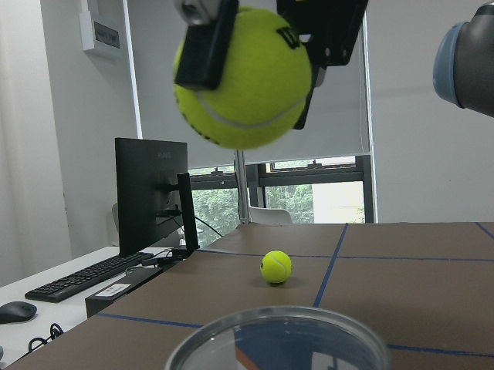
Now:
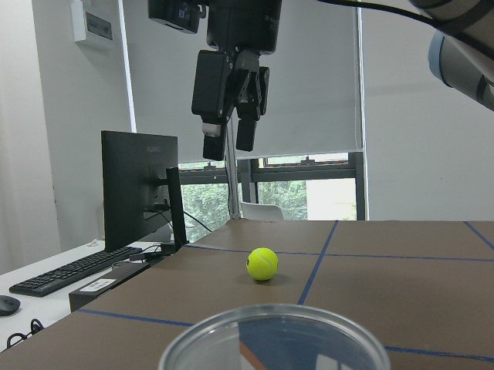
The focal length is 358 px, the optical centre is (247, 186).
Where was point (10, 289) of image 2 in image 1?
[26, 295]
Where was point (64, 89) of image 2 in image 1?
[73, 98]
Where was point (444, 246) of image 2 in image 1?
[456, 247]
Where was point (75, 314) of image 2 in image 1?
[93, 319]
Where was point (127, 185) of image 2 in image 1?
[140, 191]
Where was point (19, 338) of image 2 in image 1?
[40, 343]
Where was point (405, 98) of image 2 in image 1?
[412, 100]
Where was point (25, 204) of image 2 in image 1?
[36, 212]
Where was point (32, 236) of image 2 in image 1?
[43, 243]
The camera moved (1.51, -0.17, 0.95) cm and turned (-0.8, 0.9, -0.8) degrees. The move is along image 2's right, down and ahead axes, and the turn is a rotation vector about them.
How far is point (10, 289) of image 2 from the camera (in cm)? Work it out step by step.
Match in image 1: (26, 295)
Lens distortion: small
Without the rotation = (26, 295) rotated by (0.8, -0.9, 0.8) degrees = (18, 287)
Disparity in x = 18 - 10 = 8 px, too small to triangulate
Depth ≈ 105.8 cm
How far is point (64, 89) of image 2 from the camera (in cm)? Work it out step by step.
Match in image 1: (73, 98)
Lens distortion: small
Without the rotation = (73, 98) rotated by (0.8, -0.9, 0.8) degrees = (67, 89)
Disparity in x = 67 - 64 = 3 px, too small to triangulate
Depth ≈ 215.5 cm
